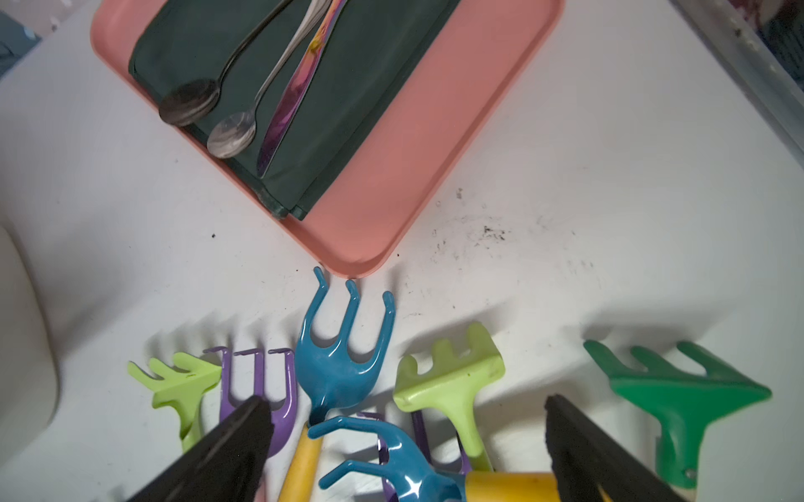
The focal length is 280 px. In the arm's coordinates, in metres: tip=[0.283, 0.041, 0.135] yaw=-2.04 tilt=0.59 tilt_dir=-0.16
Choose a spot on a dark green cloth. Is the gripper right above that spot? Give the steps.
Dark green cloth: pixel (383, 34)
Where the gripper would land: (437, 335)
Error right in the picture ≈ -0.040 m
Error up in the picture ≈ 0.223 m
Picture right, in the arm's axes = (cos(yaw), sin(yaw)) = (cos(-2.04), sin(-2.04)) = (-0.452, -0.892)
Picture up, in the arm's axes = (-sin(yaw), cos(yaw)) = (0.892, -0.452)
Move = error right · picture right + error up · picture up = -0.040 · (-0.452, -0.892) + 0.223 · (0.892, -0.452) = (0.217, -0.065) m
New position = tip + move = (0.283, 0.041) + (0.217, -0.065) = (0.500, -0.024) m
Length of the move = √(0.217² + (-0.065)²) = 0.227 m
Lined up (within 0.02 m)? 0.227 ≥ 0.02, so no
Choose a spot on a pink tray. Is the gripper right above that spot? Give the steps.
Pink tray: pixel (353, 229)
Where the gripper would land: (437, 335)
Error right in the picture ≈ -0.068 m
Error up in the picture ≈ 0.078 m
Picture right, in the arm's axes = (cos(yaw), sin(yaw)) = (cos(-2.04), sin(-2.04)) = (-0.452, -0.892)
Picture up, in the arm's axes = (-sin(yaw), cos(yaw)) = (0.892, -0.452)
Move = error right · picture right + error up · picture up = -0.068 · (-0.452, -0.892) + 0.078 · (0.892, -0.452) = (0.100, 0.025) m
New position = tip + move = (0.283, 0.041) + (0.100, 0.025) = (0.383, 0.066) m
Length of the move = √(0.100² + 0.025²) = 0.103 m
Lined up (within 0.02 m)? 0.103 ≥ 0.02, so no
